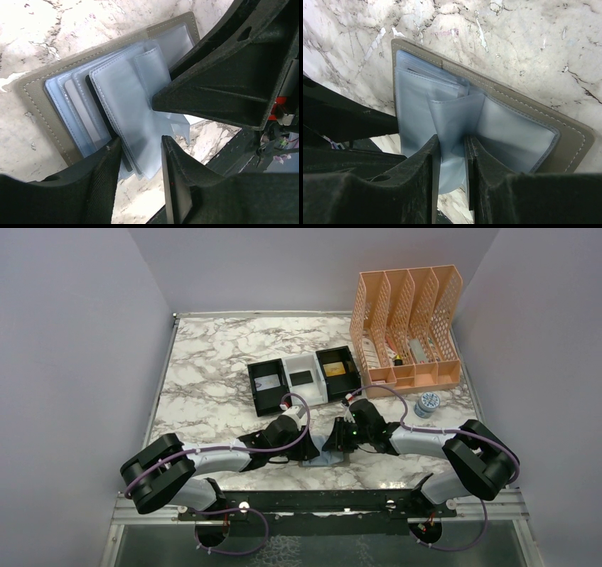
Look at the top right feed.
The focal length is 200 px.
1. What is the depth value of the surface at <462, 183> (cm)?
~17.8 cm
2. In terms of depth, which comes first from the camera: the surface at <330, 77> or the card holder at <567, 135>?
the card holder at <567, 135>
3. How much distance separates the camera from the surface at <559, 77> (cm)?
~9.5 cm
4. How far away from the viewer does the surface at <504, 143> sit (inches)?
~5.0 in
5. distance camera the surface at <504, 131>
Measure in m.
~0.125 m
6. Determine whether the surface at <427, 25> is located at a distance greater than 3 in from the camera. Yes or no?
yes
